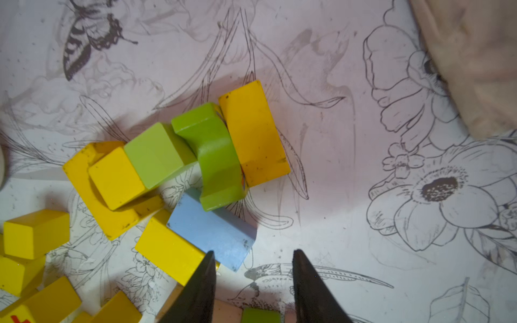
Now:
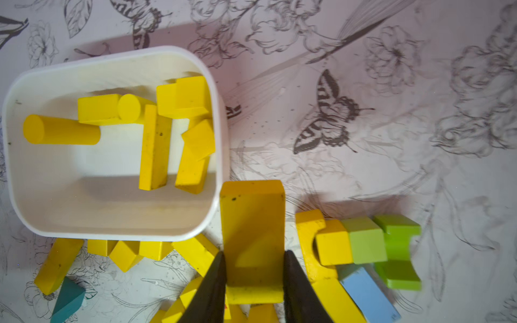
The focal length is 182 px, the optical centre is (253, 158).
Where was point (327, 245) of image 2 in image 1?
[104, 177]
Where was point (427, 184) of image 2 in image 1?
[235, 46]
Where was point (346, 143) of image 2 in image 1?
[121, 35]
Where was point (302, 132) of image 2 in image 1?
[66, 46]
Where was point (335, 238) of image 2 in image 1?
[110, 163]
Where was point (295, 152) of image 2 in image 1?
[68, 77]
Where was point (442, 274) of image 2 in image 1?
[297, 160]
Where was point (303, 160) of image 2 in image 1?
[82, 83]
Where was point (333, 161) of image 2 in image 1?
[116, 69]
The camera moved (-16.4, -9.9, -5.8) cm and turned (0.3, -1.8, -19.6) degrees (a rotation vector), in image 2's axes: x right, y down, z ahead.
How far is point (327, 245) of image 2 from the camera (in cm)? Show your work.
Match in image 1: (104, 177)
Lens distortion: small, but non-square pixels can throw off triangulation
Depth by eye ≈ 17.9 cm
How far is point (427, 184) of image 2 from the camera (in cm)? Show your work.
Match in image 1: (235, 46)
Lens distortion: small, but non-square pixels can throw off triangulation
Depth by eye ≈ 18.8 cm
